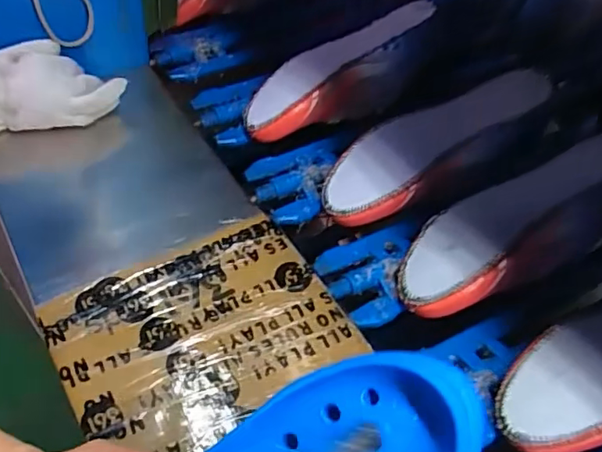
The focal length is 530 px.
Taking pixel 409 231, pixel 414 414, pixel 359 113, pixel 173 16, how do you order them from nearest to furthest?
pixel 414 414
pixel 409 231
pixel 359 113
pixel 173 16

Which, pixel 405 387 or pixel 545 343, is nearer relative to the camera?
pixel 405 387

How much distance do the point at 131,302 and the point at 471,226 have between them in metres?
0.327

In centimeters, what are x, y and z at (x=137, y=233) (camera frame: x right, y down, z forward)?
(-24.9, 1.3, 77.9)

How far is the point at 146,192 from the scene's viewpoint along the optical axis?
0.722 metres

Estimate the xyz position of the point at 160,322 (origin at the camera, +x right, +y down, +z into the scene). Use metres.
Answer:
(-0.125, 0.085, 0.451)

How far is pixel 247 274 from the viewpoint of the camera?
1.621ft

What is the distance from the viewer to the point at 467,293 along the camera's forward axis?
0.499 m

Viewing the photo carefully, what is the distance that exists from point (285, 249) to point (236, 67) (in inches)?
14.04

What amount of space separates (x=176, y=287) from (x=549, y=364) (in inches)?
12.60

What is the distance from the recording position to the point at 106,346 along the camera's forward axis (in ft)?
1.409

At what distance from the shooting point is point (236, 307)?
0.471 metres

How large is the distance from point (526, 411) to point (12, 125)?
1.892 feet

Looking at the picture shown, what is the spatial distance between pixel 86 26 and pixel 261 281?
36.2 cm

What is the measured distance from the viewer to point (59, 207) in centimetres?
72.6

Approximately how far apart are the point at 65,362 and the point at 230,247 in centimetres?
18.5

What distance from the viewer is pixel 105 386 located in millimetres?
405

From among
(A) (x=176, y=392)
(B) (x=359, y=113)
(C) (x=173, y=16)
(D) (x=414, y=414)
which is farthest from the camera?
(C) (x=173, y=16)

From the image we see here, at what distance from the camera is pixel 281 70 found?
2.237ft

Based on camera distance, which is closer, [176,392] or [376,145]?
[176,392]

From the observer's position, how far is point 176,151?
0.666 m

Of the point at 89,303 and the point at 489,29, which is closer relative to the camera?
the point at 89,303

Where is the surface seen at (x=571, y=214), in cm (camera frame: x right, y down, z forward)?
(23.6, -0.6, 53.0)
